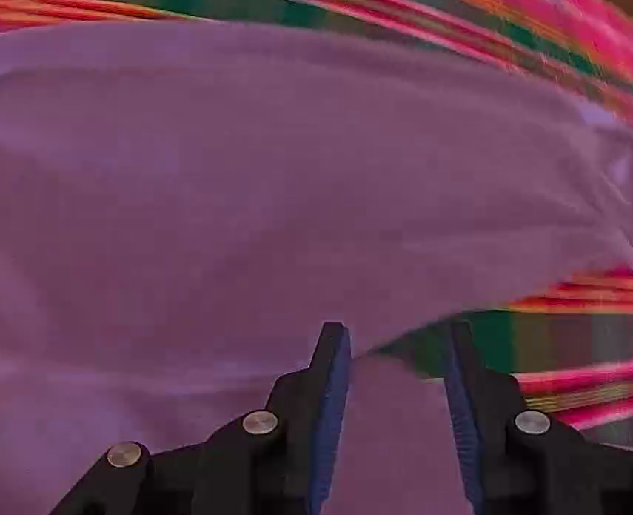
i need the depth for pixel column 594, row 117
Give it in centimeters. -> About 32.3 cm.
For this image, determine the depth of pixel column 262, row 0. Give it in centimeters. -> About 26.6 cm.
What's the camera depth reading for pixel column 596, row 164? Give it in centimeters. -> About 30.3 cm.
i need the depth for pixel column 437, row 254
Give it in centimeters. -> About 22.9 cm.
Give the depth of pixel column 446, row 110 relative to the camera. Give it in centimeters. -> About 26.7 cm.
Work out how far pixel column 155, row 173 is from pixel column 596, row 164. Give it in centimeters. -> About 31.4 cm.
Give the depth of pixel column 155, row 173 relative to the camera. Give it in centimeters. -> About 19.9 cm.
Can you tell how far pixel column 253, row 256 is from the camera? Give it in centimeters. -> About 19.9 cm.
